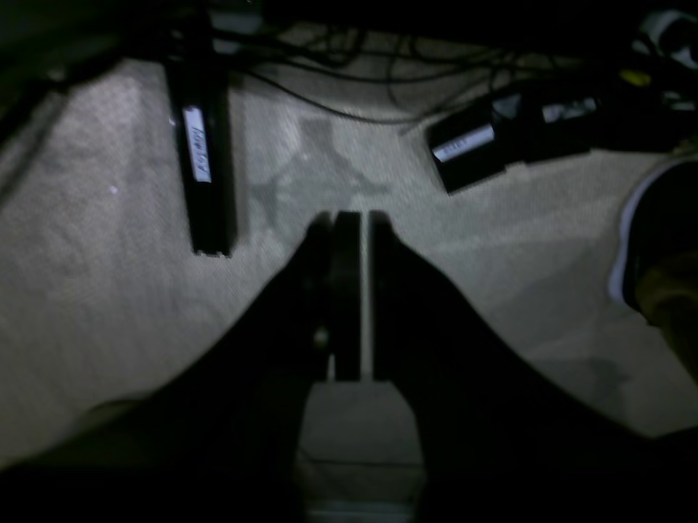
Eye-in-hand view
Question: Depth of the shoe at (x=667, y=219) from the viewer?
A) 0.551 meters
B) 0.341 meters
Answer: A) 0.551 meters

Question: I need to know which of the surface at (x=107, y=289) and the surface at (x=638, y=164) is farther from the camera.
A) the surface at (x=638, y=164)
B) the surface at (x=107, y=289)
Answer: B) the surface at (x=107, y=289)

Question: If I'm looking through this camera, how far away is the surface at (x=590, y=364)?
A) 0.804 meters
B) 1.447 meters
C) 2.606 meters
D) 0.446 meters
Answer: A) 0.804 meters

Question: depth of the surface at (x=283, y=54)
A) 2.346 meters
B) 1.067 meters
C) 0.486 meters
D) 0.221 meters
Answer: C) 0.486 meters

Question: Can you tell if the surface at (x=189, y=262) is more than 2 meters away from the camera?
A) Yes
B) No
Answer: B) No

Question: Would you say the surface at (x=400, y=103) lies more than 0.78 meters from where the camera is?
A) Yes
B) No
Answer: B) No

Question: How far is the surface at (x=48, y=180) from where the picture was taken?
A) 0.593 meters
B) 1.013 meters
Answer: A) 0.593 meters

